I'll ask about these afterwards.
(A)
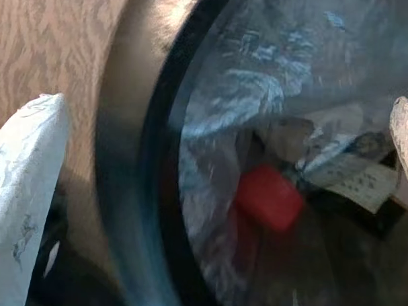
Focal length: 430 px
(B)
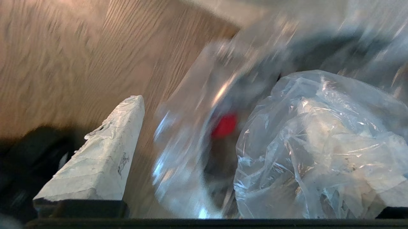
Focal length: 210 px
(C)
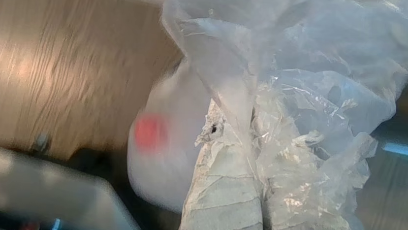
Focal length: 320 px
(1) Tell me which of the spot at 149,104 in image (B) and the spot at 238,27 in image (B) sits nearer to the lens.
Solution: the spot at 238,27 in image (B)
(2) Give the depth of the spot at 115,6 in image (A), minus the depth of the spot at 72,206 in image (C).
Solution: -12.1 cm
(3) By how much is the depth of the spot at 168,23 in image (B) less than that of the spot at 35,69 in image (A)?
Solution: 6.6 cm
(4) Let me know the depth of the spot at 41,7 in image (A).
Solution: about 45.5 cm
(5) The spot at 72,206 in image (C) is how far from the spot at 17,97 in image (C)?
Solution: about 43.2 cm
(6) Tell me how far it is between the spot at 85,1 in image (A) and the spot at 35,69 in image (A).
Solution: about 10.4 cm
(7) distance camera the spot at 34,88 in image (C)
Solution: about 83.6 cm
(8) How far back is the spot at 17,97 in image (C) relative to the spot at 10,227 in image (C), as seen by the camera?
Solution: about 26.7 cm
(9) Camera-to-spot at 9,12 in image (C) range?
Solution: about 84.2 cm
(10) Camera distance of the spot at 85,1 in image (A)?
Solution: about 44.1 cm
